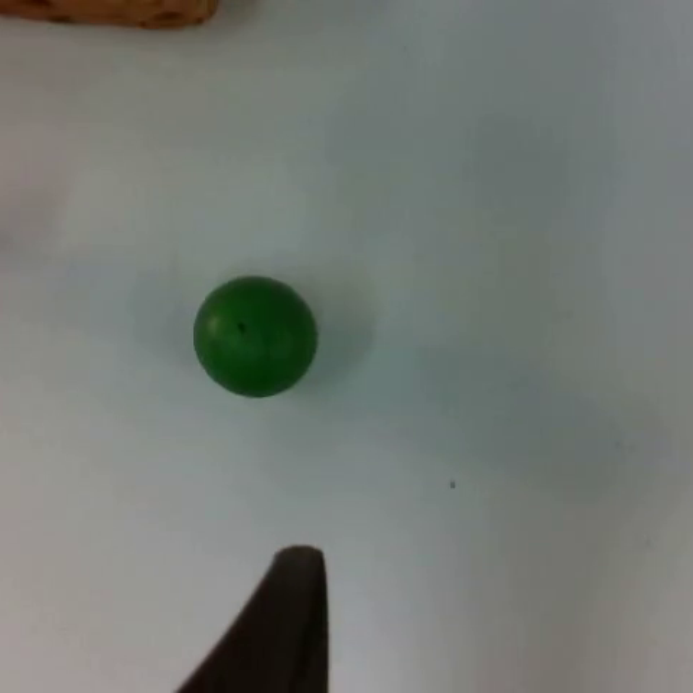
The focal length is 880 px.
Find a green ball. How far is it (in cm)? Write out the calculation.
Pixel: (254, 337)
Opposite edges: (194, 337), (316, 337)
Apparent size = 316 - 194 = 122 px
True size: about 4.4 cm
Distance = focal length * true size / apparent size = 880 * 4.4 / 122 = 31.7 cm
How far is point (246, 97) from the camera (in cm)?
36.2
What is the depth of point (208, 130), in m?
0.360
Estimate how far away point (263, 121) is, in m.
0.360
